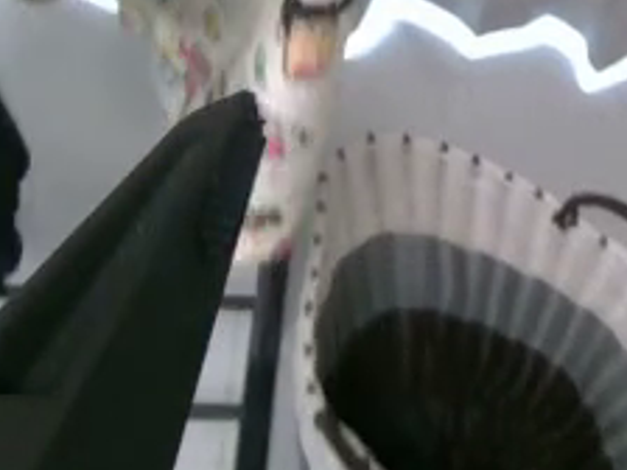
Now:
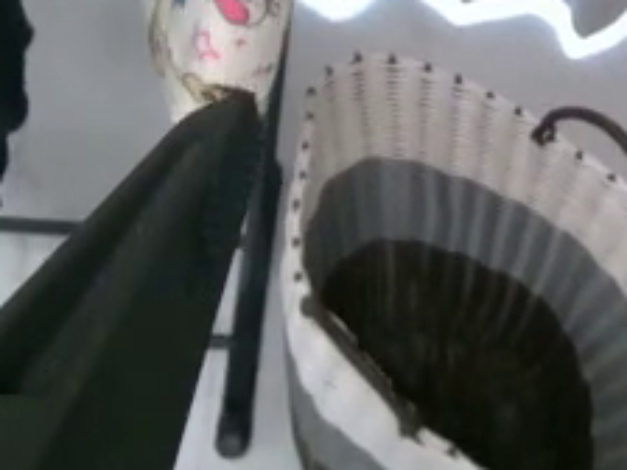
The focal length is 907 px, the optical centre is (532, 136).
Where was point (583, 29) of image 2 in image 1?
[599, 61]
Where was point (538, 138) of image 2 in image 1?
[560, 221]
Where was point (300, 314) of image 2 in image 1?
[313, 427]
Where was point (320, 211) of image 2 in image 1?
[333, 288]
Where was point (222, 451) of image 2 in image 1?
out of view
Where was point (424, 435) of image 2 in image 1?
out of view
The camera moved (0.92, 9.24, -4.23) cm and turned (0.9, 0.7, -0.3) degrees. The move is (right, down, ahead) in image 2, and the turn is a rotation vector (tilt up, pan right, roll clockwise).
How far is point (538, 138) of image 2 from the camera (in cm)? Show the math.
Same point in image 1: (560, 221)
Lens distortion: small
Without the rotation = (560, 221) rotated by (-0.9, -0.7, 0.3) degrees = (548, 235)
Disparity in y = 235 - 138 = 97 px
Pixels from centre = 235 - 136 = 99 px
Depth = (focal length * move down - pixels from centre * move ahead) / disparity = (907 * 9.24 - 99 * (-4.23)) / 97 = (8380.68 - (-418.77)) / 97 = 8799.45 / 97 = 90.7 cm
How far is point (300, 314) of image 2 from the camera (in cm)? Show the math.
Same point in image 1: (313, 427)
Lens distortion: small
Without the rotation = (313, 427) rotated by (-0.9, -0.7, 0.3) degrees = (298, 443)
Disparity in y = 443 - 314 = 129 px
Pixels from centre = 443 - 136 = 307 px
Depth = (focal length * move down - pixels from centre * move ahead) / disparity = (907 * 9.24 - 307 * (-4.23)) / 129 = (8380.68 - (-1298.61)) / 129 = 9679.29 / 129 = 75.0 cm
